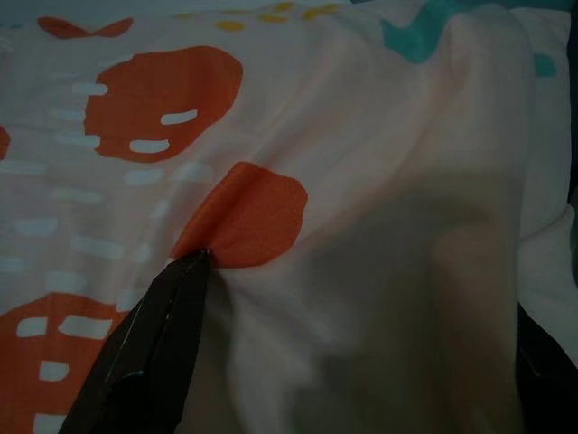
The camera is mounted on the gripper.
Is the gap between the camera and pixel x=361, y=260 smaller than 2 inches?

no

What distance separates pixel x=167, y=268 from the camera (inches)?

3.6

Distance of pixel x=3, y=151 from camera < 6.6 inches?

yes

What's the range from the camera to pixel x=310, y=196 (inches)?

4.1

